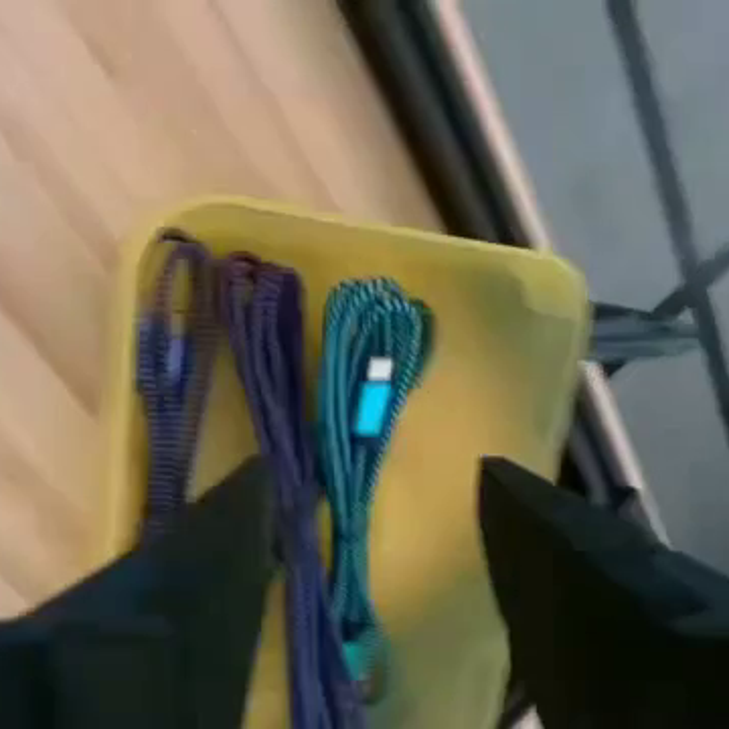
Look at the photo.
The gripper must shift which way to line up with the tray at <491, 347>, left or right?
right

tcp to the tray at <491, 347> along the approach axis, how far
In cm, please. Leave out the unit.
10.7

